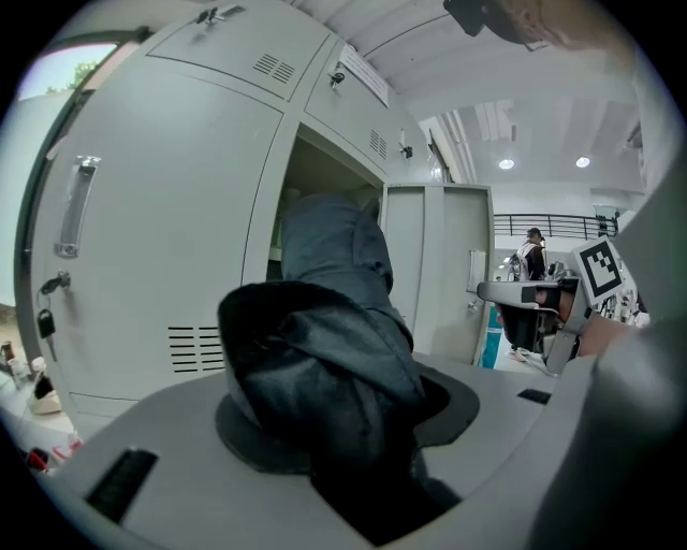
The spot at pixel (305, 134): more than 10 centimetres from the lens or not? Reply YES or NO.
YES
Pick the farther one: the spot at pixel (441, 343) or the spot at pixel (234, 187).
the spot at pixel (441, 343)
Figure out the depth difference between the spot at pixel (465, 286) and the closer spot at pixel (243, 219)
approx. 12.8 centimetres
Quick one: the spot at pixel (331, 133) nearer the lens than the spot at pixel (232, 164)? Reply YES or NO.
NO
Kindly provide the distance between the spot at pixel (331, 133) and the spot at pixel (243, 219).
approx. 22.5 centimetres
